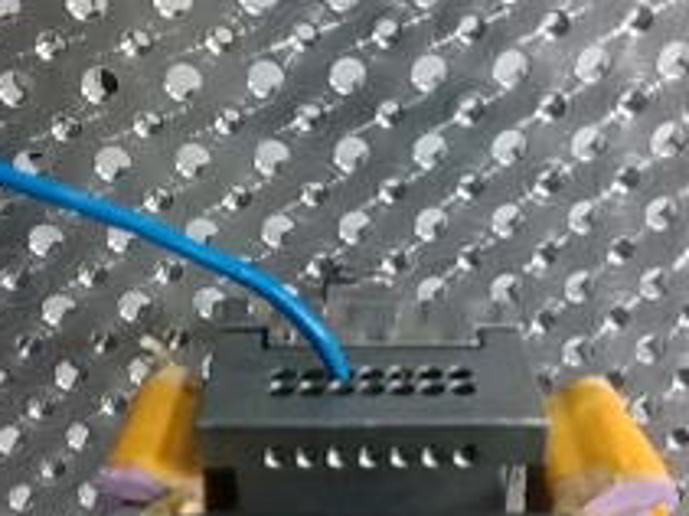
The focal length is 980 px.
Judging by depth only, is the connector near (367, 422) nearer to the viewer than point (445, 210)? yes
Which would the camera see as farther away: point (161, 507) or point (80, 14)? point (80, 14)
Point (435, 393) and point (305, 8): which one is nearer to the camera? point (435, 393)
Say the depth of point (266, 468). ~4.4in
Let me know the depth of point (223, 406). ~4.4in
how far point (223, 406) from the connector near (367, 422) ~0.7in
